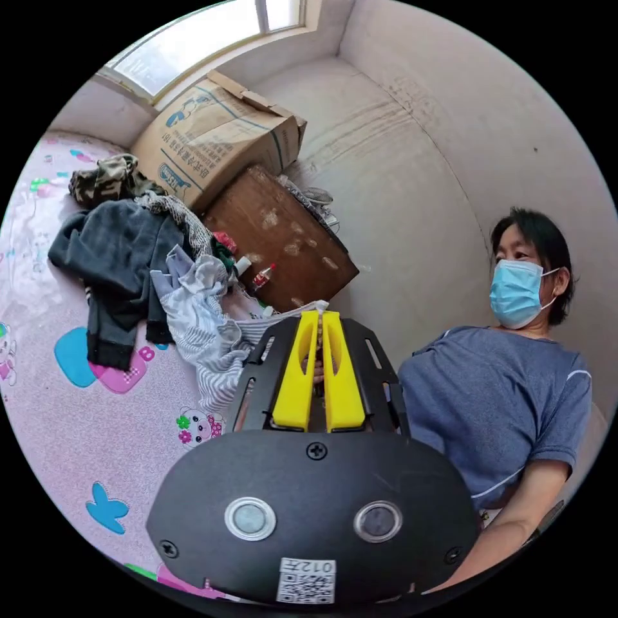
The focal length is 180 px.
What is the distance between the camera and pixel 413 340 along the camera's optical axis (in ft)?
7.231

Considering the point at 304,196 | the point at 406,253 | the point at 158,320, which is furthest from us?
the point at 406,253

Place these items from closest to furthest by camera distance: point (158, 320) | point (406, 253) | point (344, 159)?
point (158, 320) < point (344, 159) < point (406, 253)

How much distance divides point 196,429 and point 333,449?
484 millimetres

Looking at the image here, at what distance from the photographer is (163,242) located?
1.657ft

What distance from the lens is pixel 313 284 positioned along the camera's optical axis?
1250mm

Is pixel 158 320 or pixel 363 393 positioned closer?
pixel 363 393

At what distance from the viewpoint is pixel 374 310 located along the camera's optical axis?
6.645 ft

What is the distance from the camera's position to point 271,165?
1.137m

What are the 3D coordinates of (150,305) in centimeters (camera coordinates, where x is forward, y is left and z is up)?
(41.6, 47.9, 2.5)

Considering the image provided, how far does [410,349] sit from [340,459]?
8.558ft

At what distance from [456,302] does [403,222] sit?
1.349 meters

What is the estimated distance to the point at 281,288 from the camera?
123.6 centimetres

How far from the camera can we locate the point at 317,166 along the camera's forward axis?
4.781 feet

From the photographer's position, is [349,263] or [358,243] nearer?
[349,263]

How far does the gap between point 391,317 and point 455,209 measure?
1.640 metres

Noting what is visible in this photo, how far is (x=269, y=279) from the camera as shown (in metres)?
1.208

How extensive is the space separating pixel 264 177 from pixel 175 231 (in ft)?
2.430

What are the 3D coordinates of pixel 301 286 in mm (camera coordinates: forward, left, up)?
(1245, 64, 187)

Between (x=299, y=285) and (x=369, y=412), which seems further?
(x=299, y=285)

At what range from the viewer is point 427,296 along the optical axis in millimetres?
1996

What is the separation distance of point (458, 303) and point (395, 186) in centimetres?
173.6

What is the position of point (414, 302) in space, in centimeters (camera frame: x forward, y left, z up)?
(202.0, -126.7, 13.5)
